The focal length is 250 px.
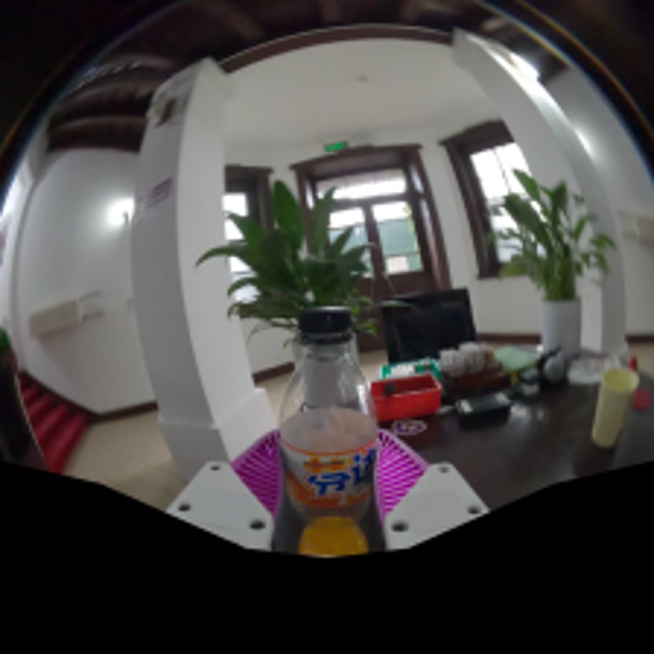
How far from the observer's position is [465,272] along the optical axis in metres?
3.140

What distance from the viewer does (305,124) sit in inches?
102.04

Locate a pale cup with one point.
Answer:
(611,407)

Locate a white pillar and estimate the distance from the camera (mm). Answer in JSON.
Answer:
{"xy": [182, 278], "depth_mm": 1039}

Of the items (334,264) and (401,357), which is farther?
(401,357)

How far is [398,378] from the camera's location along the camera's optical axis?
52.0 centimetres

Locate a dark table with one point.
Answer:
(541, 439)

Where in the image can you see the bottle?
(328, 439)

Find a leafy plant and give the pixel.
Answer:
[293, 258]

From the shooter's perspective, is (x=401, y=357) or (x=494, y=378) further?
(x=401, y=357)

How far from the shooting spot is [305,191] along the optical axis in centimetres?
333.3

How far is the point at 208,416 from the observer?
1134mm

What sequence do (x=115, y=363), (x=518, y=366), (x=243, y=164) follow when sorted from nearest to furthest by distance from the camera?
(x=518, y=366)
(x=115, y=363)
(x=243, y=164)

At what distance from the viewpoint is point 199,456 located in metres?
1.166

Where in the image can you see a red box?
[410, 392]

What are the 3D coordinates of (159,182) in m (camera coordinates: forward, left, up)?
(0.980, 0.924, 0.780)

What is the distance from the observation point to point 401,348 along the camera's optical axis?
1041 mm

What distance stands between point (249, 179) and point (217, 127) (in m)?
2.282

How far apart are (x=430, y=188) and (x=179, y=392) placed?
3.700m

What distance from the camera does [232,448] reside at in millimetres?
1166

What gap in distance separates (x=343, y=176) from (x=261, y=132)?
1.511 metres

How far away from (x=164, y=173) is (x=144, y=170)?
257mm

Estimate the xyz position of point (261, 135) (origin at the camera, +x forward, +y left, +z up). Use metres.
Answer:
(2.680, 0.925, 2.609)
